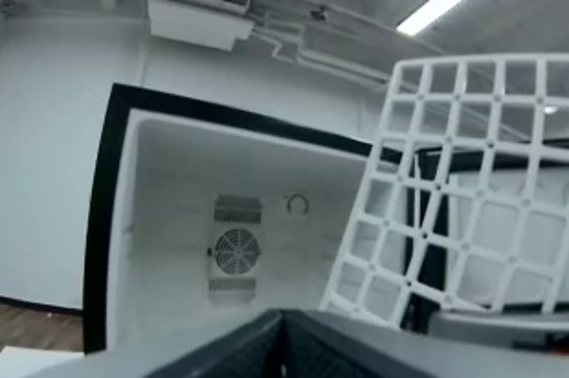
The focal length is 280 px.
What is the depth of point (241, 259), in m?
0.482
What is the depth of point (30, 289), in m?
2.134
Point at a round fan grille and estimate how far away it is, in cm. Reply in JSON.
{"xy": [237, 250], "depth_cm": 48.0}
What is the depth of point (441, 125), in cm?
377.1
